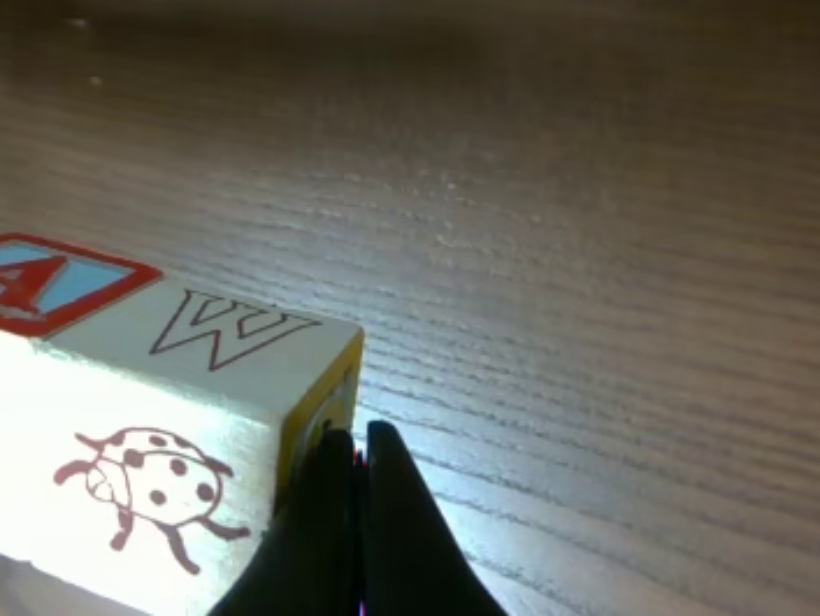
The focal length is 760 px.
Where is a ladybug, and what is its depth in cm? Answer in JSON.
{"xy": [149, 473], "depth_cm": 8.6}
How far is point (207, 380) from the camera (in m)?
0.09
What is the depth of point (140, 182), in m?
0.21
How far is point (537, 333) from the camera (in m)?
0.19
